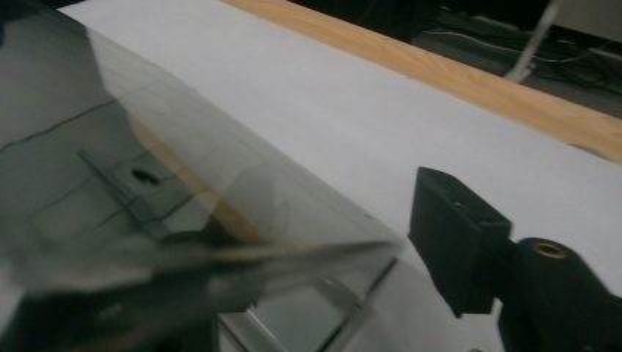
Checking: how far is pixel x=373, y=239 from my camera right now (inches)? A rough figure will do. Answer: 7 inches
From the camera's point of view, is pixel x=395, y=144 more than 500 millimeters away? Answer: nope
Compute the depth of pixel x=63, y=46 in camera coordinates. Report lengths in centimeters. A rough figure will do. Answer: 32 centimeters
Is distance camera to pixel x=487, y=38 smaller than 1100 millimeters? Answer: nope
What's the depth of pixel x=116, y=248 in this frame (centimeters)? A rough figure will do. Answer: 17 centimeters
